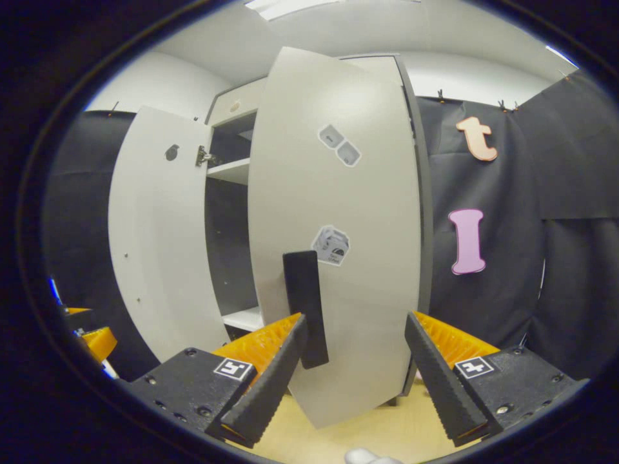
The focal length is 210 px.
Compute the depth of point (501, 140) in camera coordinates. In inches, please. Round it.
Around 23 inches

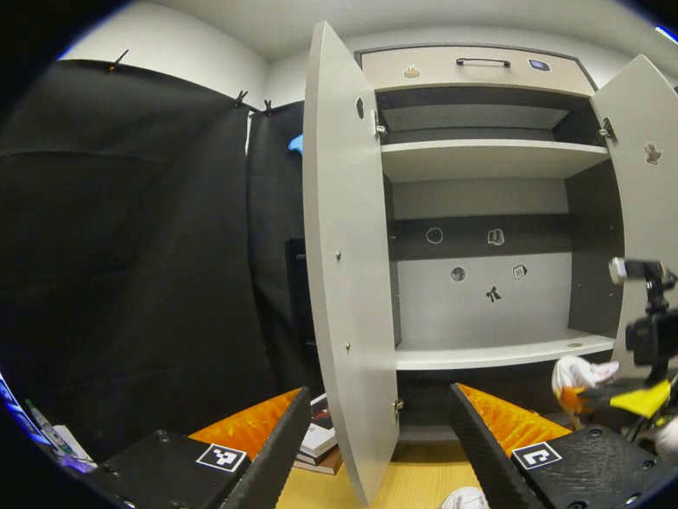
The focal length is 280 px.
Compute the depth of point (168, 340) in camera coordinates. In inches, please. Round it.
Around 27 inches

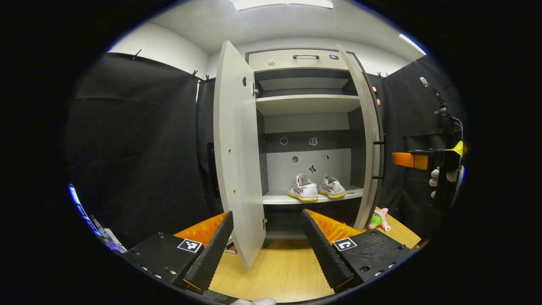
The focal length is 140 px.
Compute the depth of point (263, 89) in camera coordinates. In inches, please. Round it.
Around 26 inches

